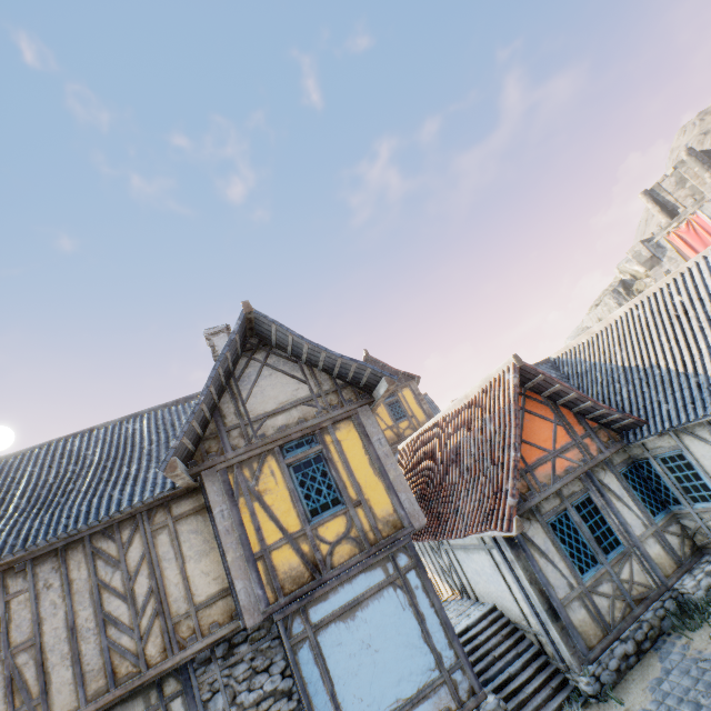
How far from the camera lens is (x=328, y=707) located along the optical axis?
610 centimetres

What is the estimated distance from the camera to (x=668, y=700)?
19.7 feet

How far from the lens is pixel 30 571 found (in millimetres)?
6836

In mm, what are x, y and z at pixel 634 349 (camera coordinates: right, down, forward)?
(7583, -166, 9648)

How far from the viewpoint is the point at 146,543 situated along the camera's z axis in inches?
291

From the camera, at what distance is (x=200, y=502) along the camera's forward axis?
7.99 meters

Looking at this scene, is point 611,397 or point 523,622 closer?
point 523,622

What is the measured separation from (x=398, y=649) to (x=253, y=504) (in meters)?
3.85

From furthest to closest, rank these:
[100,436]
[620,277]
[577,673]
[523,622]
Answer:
[620,277], [100,436], [523,622], [577,673]

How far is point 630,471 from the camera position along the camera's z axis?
9.25 m

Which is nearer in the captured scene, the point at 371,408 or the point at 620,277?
the point at 371,408

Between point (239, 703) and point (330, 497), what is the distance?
167 inches

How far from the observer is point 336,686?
6254 millimetres

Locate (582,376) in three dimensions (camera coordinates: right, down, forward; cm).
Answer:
(723, 65, 1131)

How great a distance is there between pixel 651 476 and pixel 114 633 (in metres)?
12.6

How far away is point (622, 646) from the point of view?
7176 millimetres

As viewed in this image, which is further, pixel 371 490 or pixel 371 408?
pixel 371 408

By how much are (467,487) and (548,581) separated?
2.46m

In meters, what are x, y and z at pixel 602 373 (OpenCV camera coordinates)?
(7.32, 0.54, 10.52)

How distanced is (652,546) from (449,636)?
5500 mm

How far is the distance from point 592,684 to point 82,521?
10284 mm

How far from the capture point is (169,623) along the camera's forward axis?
689 centimetres

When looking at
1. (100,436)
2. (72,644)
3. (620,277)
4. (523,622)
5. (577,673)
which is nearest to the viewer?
(72,644)
